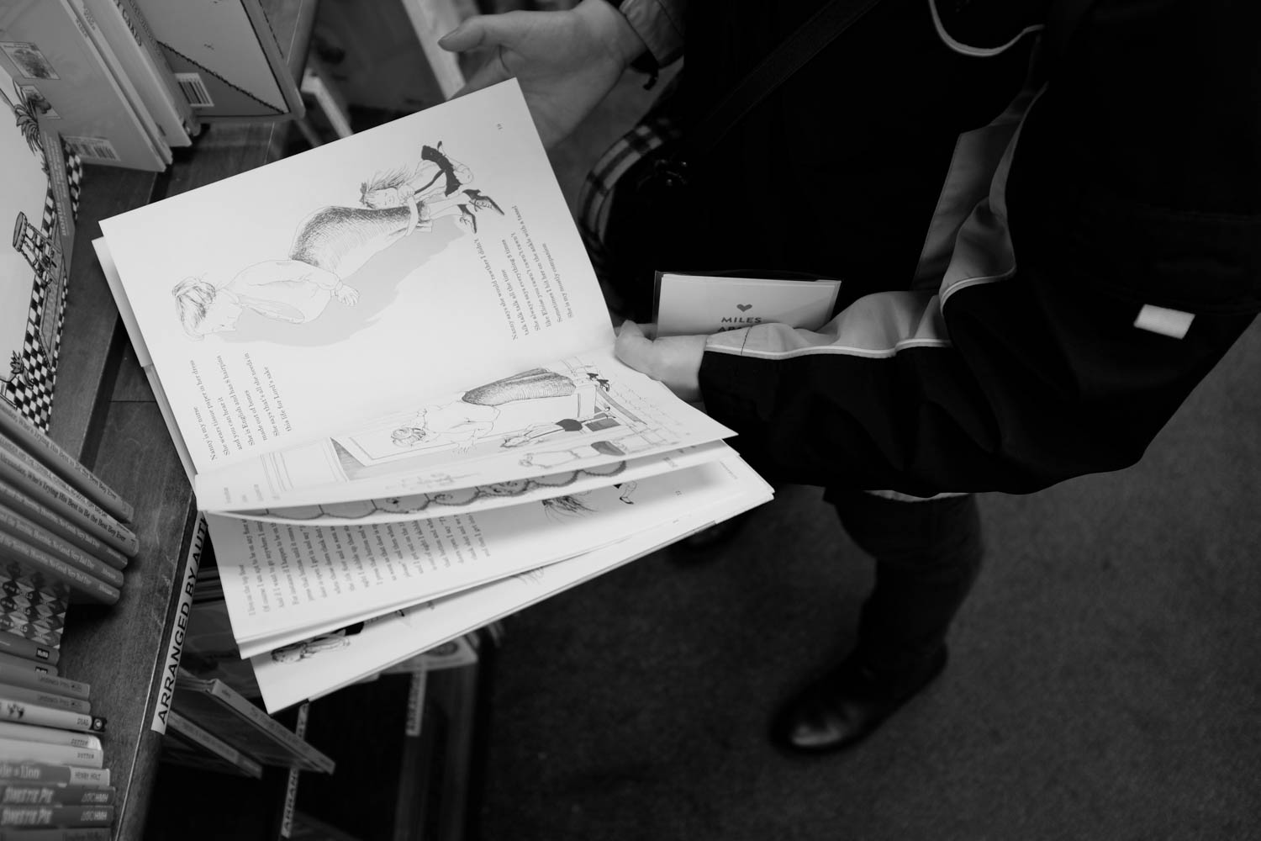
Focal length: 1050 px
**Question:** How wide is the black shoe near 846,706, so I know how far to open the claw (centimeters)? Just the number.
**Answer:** 8.4

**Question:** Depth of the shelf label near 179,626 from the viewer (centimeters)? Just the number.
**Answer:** 58.6

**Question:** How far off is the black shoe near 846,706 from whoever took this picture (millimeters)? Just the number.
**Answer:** 1182

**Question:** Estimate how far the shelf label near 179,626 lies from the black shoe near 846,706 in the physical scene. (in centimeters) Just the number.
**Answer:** 80.1

